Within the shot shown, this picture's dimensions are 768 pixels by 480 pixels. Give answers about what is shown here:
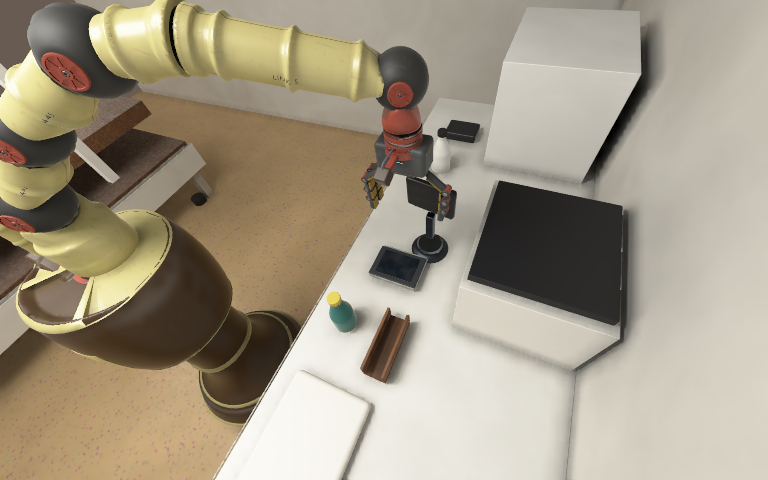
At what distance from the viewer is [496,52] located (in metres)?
1.84

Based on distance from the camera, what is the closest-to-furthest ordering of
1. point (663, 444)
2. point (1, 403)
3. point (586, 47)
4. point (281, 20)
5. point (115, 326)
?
point (663, 444), point (115, 326), point (586, 47), point (1, 403), point (281, 20)

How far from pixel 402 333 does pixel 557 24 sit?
1.01 m

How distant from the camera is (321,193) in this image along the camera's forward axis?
92.67 inches

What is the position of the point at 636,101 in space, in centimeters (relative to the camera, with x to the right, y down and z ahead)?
(69.1, -37.9, 85.6)

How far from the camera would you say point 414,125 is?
1.517ft

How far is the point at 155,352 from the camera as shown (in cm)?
83.5

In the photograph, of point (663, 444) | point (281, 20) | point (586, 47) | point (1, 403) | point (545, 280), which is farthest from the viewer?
point (281, 20)

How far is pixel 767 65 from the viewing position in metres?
0.39

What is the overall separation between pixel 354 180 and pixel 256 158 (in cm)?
94.8

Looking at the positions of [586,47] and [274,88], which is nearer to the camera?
[586,47]

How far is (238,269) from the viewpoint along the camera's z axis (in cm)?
202.1

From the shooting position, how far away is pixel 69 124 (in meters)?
0.47

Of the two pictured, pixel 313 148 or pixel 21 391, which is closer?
pixel 21 391

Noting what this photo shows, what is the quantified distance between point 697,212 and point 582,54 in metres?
0.59

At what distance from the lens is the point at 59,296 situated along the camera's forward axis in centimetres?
74.3

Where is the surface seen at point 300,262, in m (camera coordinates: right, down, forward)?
(-0.535, 0.144, 2.003)

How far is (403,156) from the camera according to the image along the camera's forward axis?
50.7 centimetres

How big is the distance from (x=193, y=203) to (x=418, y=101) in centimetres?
251.8

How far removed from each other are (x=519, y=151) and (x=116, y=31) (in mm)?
1011

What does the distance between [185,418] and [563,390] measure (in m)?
1.69

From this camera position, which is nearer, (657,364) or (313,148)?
(657,364)

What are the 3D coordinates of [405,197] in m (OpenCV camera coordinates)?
(0.074, -0.147, 1.080)
